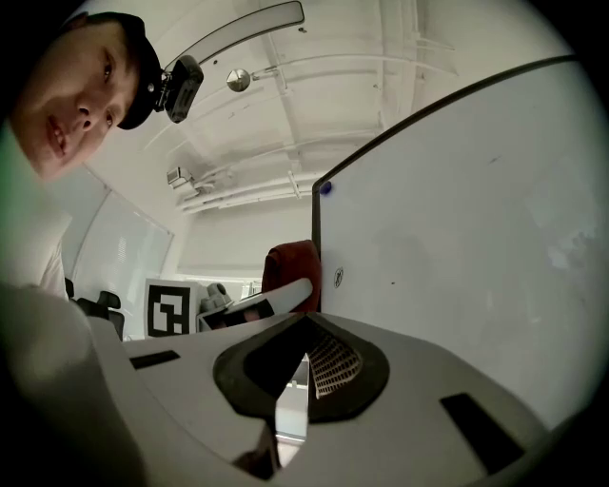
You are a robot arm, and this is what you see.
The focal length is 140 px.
> hey which is further back, the cloth at column 289, row 266 or the point at column 234, row 146
The point at column 234, row 146.
> What's the z-distance of the point at column 415, row 293 from the camera?
0.11m.
> Does the point at column 178, row 265 fall at a range of less than 1.3m from the camera? (Y/N)
N.
> depth from camera for the point at column 227, row 259
1.75m.
> Camera-to-point at column 343, row 118 range?
1.51m.
> Depth to the point at column 362, row 289, please.
0.15m.
